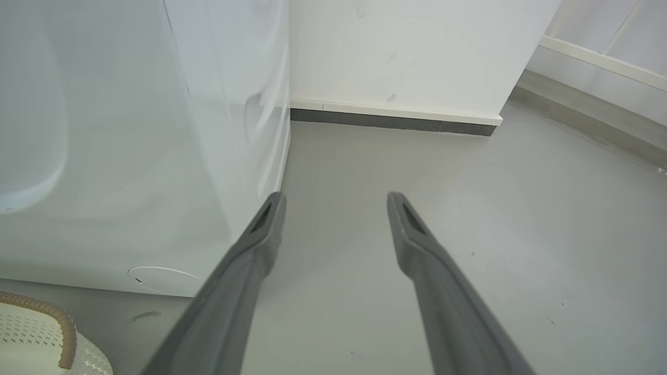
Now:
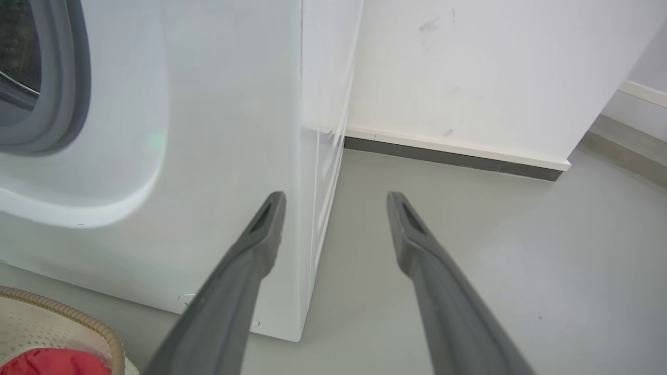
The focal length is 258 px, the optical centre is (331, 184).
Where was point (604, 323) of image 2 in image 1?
[529, 253]
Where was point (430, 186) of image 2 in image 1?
[377, 150]
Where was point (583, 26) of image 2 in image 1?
out of view
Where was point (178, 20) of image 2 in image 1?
out of view
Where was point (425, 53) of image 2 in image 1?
[360, 18]
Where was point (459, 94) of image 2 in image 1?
[396, 58]
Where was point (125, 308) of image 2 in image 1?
[78, 296]
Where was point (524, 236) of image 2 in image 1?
[462, 187]
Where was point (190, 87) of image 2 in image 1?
[75, 47]
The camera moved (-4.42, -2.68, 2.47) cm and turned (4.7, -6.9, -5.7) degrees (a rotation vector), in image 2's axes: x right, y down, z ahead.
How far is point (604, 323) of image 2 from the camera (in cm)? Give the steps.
Same point in image 1: (529, 253)
Lens distortion: too large to triangulate
Depth: about 46.5 cm
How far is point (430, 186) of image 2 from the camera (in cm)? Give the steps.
Same point in image 1: (377, 150)
Lens distortion: small
Without the rotation = (377, 150) rotated by (-4.7, 6.9, 5.7) degrees = (412, 177)
Disparity in x = 412 - 430 = -18 px
Pixels from centre = 412 - 331 = 81 px
Depth = (focal length * move right - pixels from centre * move ahead) / disparity = (258 * (-4.42) - 81 * 2.47) / (-18) = (-1140.36 - 200.07) / (-18) = -1340.43 / (-18) = 74.5 cm
